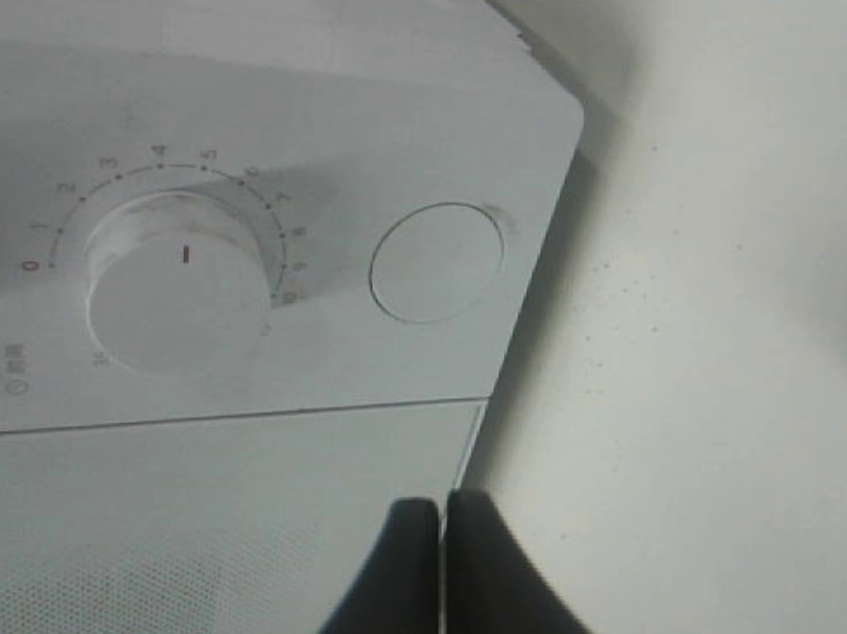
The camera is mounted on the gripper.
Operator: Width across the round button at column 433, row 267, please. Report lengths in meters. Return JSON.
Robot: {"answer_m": 0.03}
